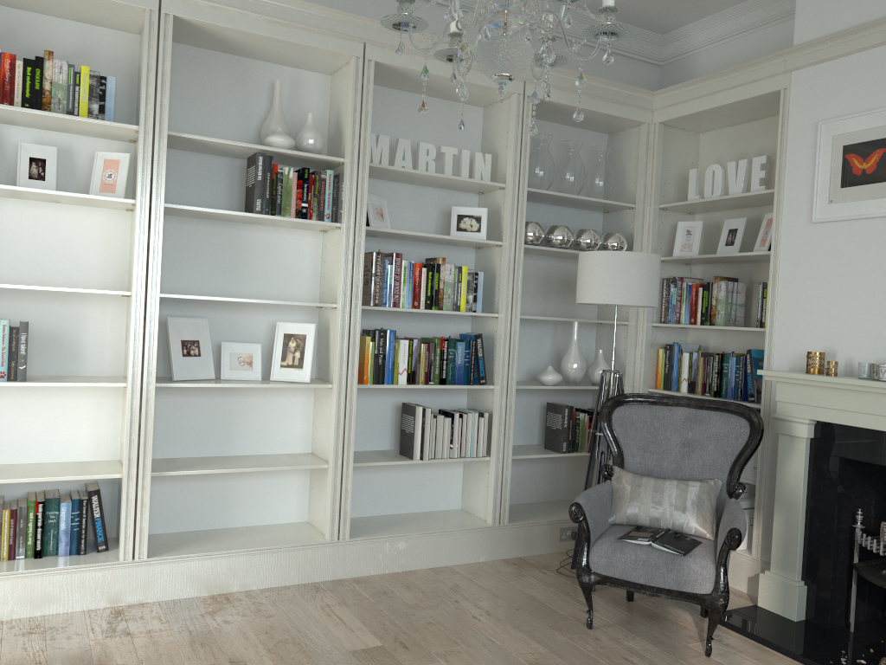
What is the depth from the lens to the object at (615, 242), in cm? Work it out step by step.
Edge pixels: (601, 242), (627, 242)
True size across the line of sight ~ 16.1 cm
Size in the image = 627 - 601 = 26 px
Focal length ~ 770 px
Depth = focal length * true size / size in the image = 770 * 16.1 / 26 = 476.8 cm
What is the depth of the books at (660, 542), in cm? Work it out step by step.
Edge pixels: (618, 538), (700, 543)
True size across the line of sight ~ 36.3 cm
Size in the image = sqrt((700 - 618)**2 + (543 - 538)**2) = 82 px
Depth = focal length * true size / size in the image = 770 * 36.3 / 82 = 340.9 cm
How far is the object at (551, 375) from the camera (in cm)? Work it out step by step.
Edge pixels: (542, 384), (557, 371)
True size across the line of sight ~ 11.7 cm
Size in the image = sqrt((557 - 542)**2 + (384 - 371)**2) = 20 px
Depth = focal length * true size / size in the image = 770 * 11.7 / 20 = 450.4 cm
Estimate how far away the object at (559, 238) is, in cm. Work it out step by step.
Edge pixels: (544, 237), (574, 237)
True size across the line of sight ~ 17.7 cm
Size in the image = 574 - 544 = 30 px
Depth = focal length * true size / size in the image = 770 * 17.7 / 30 = 454.3 cm
